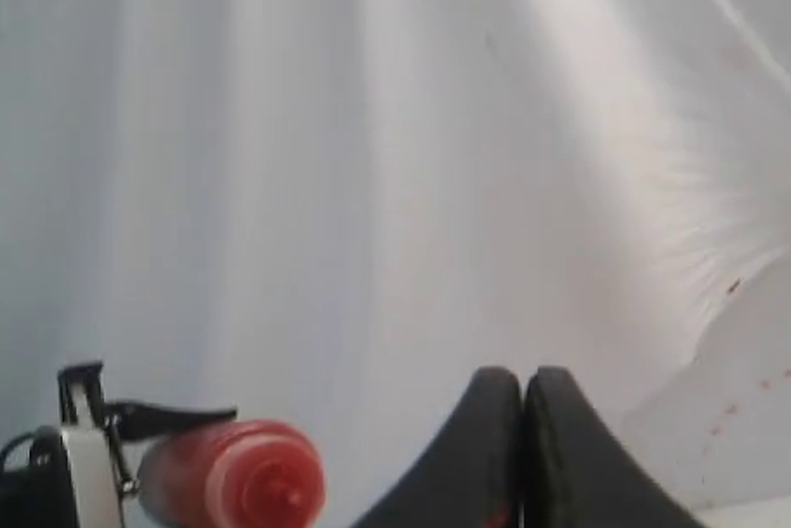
> gripper pushed 12 cm where it points... still short of the bottle at (x=240, y=487)? Yes or no?
yes
> Is the bottle at (x=240, y=487) left or right of the robot hand?
left
> In the robot's wrist image, does the tool tip move up or down to aim at the bottle at (x=240, y=487)?
down
